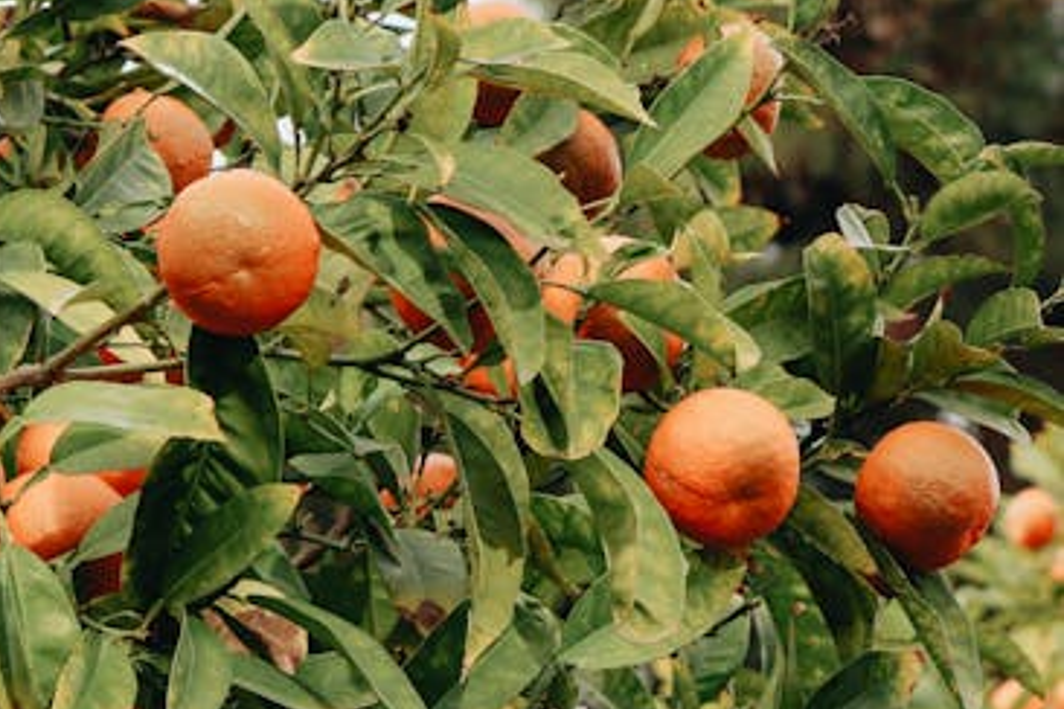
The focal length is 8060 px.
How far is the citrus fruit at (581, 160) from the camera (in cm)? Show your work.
Opposite edges: (559, 142), (614, 196)
Physical size: about 3.3 cm
Size in pixels = sqrt((614 - 559)^2 + (196 - 142)^2) = 77 px
Distance from the camera = focal length * physical size / size in pixels = 8060 * 3.3 / 77 = 345.4 cm
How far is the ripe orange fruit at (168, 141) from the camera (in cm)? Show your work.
Opposite edges: (125, 93), (206, 176)
Physical size: about 5.2 cm
Size in pixels = sqrt((206 - 125)^2 + (176 - 93)^2) = 116 px
Distance from the camera = focal length * physical size / size in pixels = 8060 * 5.2 / 116 = 361.3 cm
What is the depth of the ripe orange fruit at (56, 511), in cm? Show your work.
Opposite edges: (8, 501), (121, 500)
Physical size: about 4.7 cm
Size in pixels = sqrt((121 - 8)^2 + (501 - 500)^2) = 113 px
Distance from the camera = focal length * physical size / size in pixels = 8060 * 4.7 / 113 = 335.2 cm
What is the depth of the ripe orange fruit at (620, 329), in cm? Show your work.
Opposite edges: (641, 257), (641, 394)
Physical size: about 5.9 cm
Size in pixels = 394 - 257 = 137 px
Distance from the camera = focal length * physical size / size in pixels = 8060 * 5.9 / 137 = 347.1 cm
